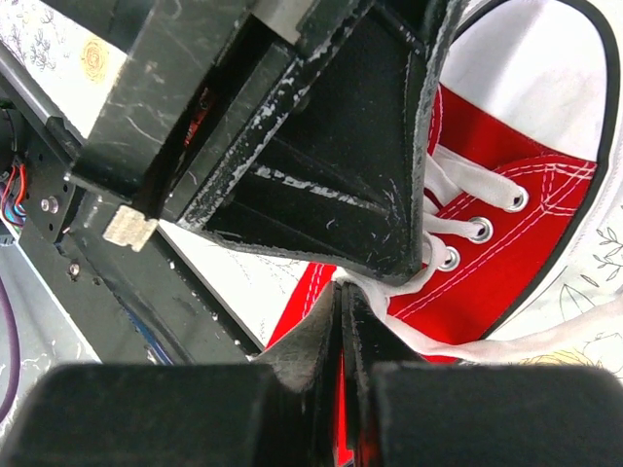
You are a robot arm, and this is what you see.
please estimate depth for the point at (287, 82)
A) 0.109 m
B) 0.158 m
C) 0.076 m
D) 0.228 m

C

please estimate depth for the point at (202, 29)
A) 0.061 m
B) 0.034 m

A

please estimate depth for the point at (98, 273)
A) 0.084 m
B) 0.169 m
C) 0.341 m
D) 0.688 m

C

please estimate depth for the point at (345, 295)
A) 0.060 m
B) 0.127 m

B

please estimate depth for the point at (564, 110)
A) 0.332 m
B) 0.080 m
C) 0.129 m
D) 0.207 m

C

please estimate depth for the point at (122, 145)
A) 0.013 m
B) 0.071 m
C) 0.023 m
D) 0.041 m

B

